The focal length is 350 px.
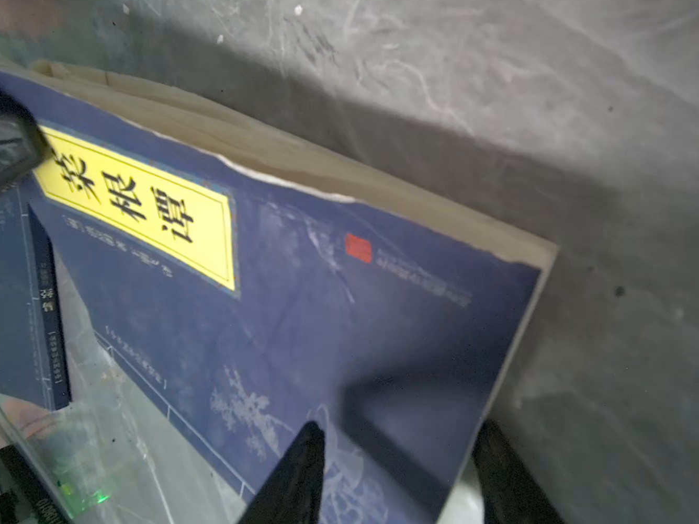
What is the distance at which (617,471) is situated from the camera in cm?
7.7

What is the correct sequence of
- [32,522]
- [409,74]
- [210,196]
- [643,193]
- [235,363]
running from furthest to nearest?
[32,522]
[235,363]
[210,196]
[409,74]
[643,193]

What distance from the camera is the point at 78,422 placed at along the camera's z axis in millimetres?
260

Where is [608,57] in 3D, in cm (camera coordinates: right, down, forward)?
(5.4, -4.0, 6.5)

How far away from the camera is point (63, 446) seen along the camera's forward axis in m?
0.28

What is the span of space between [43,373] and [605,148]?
327 millimetres

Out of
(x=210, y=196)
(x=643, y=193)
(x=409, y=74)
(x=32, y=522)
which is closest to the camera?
(x=643, y=193)

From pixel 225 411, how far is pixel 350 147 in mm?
114

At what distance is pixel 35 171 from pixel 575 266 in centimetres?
20.8

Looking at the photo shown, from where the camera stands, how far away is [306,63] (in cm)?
11.0

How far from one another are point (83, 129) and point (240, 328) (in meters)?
0.09

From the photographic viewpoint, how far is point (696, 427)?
2.63 inches

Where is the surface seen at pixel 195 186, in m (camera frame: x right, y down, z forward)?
(-0.047, -0.022, 0.115)

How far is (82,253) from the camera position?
177mm

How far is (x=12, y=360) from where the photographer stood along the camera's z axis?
11.03 inches

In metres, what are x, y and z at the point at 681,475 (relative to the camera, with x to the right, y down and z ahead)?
(0.070, 0.042, 0.070)

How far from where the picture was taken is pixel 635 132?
6.5cm

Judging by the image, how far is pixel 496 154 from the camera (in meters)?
0.08

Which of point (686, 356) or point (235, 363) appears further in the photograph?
point (235, 363)

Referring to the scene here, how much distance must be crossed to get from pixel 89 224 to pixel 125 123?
0.202 feet

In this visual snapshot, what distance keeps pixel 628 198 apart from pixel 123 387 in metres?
0.25

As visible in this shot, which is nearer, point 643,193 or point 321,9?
point 643,193

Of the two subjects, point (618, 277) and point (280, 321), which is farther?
point (280, 321)
